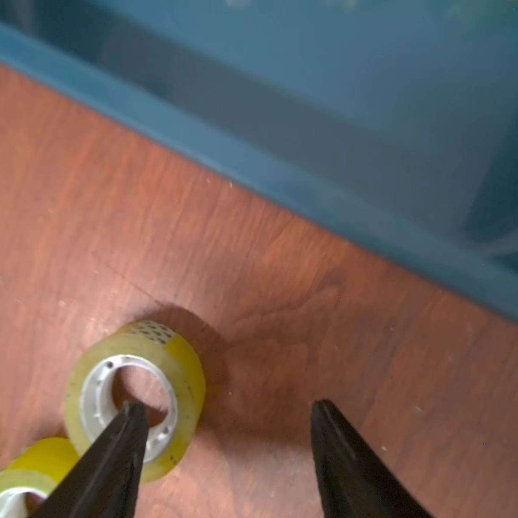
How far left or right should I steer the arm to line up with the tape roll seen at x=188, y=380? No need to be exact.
17 mm to the left

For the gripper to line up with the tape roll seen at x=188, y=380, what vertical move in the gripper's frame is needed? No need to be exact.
7 mm up

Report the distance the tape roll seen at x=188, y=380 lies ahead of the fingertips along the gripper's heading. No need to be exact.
9 mm

